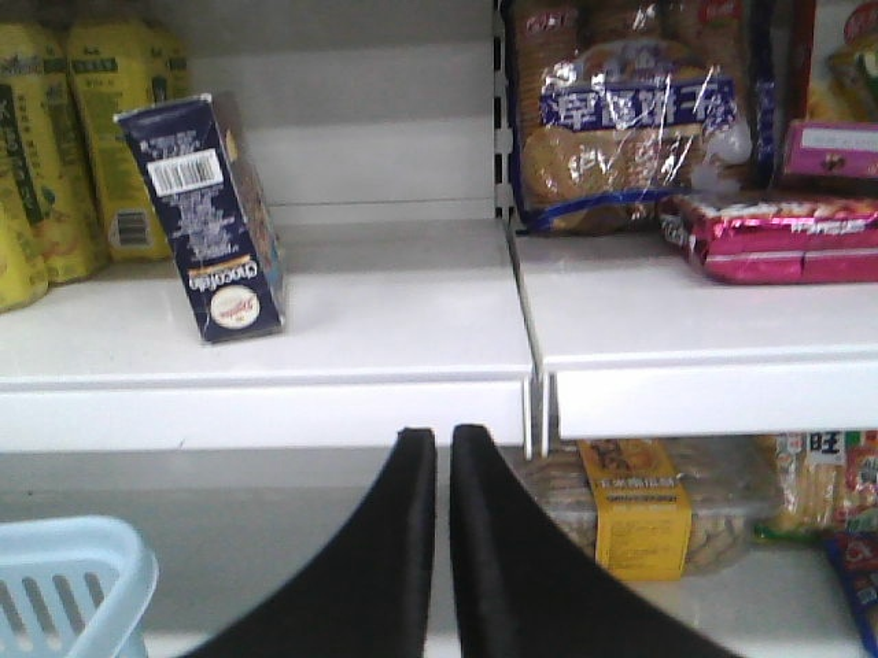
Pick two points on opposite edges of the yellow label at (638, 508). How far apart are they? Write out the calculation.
True span ≈ 7.4 cm
Opposite edges: (599, 515), (689, 500)
Span in the image = √((689 - 599)² + (515 - 500)²) = 91 px
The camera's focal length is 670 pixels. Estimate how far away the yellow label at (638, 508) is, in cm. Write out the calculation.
Distance = focal length · true span / span in the image = 670 · 7.4 / 91 = 54.5 cm
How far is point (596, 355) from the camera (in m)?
0.30
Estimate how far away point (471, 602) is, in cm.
8.4
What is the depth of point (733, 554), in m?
0.58
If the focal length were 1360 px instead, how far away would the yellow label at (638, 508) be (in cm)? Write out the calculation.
Distance = focal length · true span / span in the image = 1360 · 7.4 / 91 = 110.6 cm
